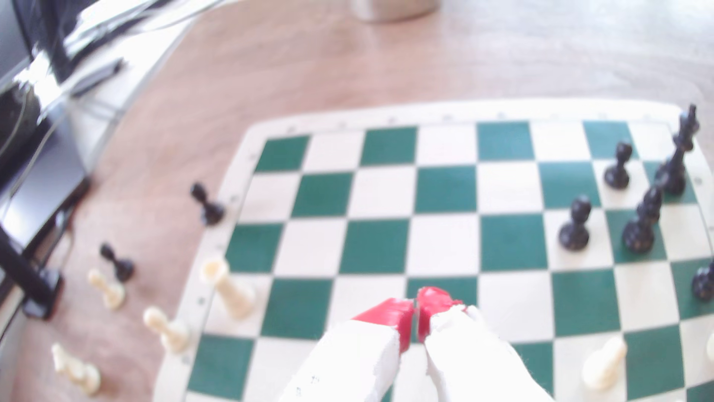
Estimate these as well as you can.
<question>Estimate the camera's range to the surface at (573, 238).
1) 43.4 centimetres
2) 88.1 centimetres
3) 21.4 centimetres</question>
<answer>3</answer>
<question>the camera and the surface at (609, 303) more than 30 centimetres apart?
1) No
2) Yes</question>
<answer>1</answer>
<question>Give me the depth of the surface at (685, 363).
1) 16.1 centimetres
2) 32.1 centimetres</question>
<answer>1</answer>
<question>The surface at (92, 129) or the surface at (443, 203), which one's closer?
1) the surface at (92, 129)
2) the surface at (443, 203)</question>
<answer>2</answer>
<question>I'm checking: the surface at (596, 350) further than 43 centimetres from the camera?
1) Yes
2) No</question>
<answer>2</answer>
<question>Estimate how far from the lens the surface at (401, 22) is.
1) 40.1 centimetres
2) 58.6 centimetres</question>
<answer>1</answer>
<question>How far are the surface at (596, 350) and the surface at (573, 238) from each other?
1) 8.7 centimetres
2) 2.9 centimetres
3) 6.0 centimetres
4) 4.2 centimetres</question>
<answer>3</answer>
